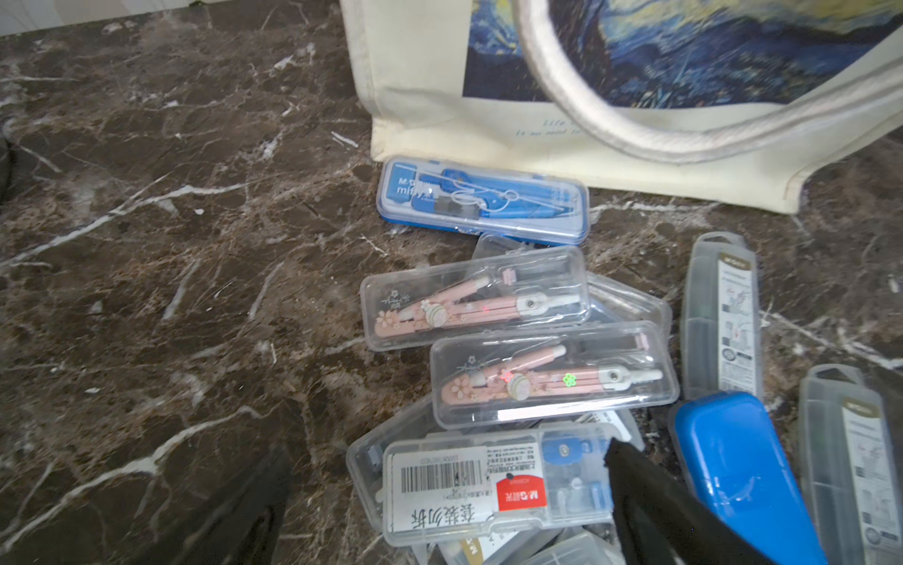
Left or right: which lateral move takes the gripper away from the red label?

Left.

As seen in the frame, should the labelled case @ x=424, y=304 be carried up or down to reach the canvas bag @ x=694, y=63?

Up.

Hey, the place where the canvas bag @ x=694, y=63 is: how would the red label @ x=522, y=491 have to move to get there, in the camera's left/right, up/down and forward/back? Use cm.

10.8 cm to the right, then 21.4 cm up, then 3.2 cm forward.

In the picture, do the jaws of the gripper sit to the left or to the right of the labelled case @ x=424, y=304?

Right.

